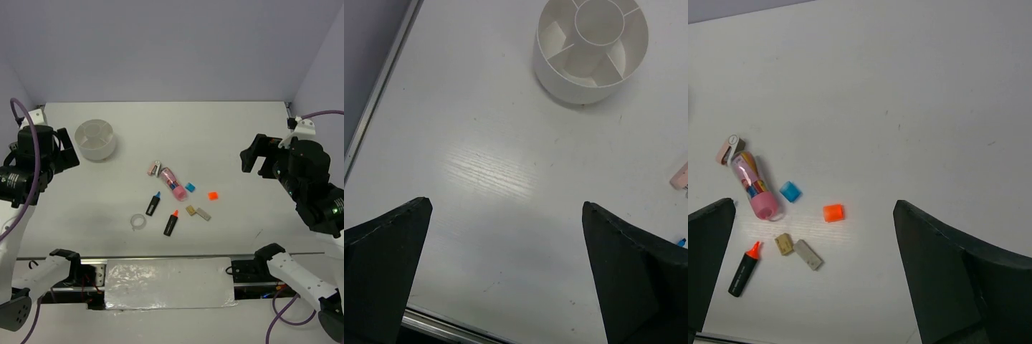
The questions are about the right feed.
Is the orange square near (833, 213) still farther away than 5 inches along the line the tool tip is pointing? Reply YES or NO.
YES
How far is the orange square near (833, 213) displaced sideways from the gripper fingers? Reply in plain English.
Measured left/right from the fingertips, the orange square near (833, 213) sits 0.8 inches to the right.
